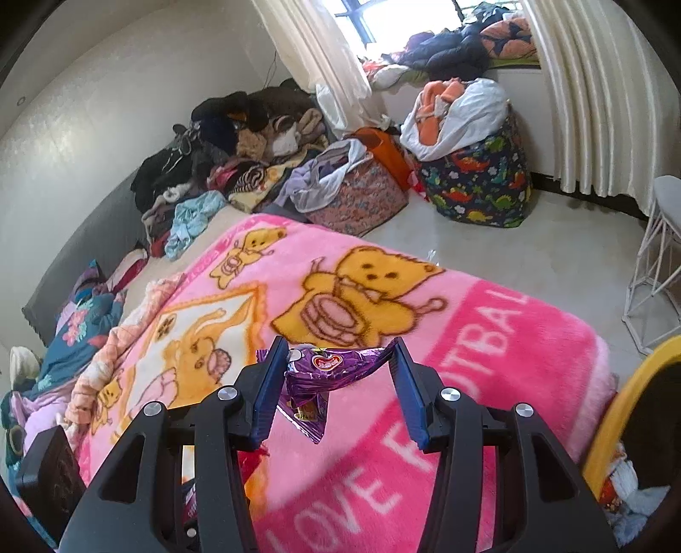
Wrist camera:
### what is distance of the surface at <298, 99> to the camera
It's about 1.44 m away.

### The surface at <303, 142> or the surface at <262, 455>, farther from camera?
The surface at <303, 142> is the more distant one.

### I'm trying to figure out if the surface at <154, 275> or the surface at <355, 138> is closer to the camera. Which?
It's the surface at <154, 275>.

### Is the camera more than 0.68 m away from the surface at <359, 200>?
yes

